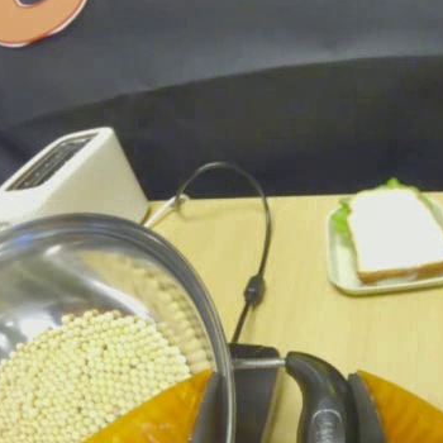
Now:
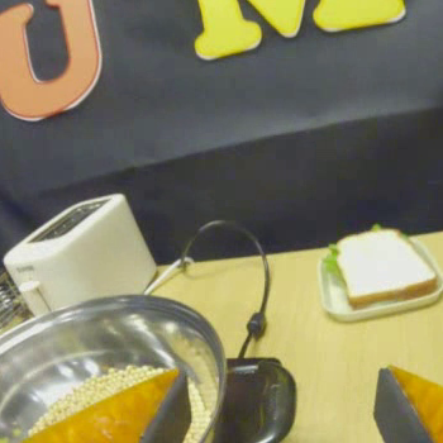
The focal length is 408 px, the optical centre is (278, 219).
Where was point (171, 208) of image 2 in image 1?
[166, 139]
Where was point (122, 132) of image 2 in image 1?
[114, 59]
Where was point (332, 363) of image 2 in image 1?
[333, 344]
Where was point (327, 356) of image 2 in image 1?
[329, 334]
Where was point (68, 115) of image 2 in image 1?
[55, 39]
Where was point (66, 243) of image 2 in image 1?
[48, 192]
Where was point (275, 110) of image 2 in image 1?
[289, 40]
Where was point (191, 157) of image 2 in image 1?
[191, 87]
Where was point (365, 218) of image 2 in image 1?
[380, 164]
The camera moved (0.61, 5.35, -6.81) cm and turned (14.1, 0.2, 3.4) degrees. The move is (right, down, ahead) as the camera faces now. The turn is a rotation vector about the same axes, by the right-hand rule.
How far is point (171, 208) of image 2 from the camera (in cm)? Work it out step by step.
In image 1: (166, 139)
Lens distortion: too large to triangulate
Depth ≈ 76.2 cm
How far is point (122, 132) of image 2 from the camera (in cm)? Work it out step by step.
In image 1: (114, 59)
Lens distortion: too large to triangulate
Depth ≈ 71.0 cm
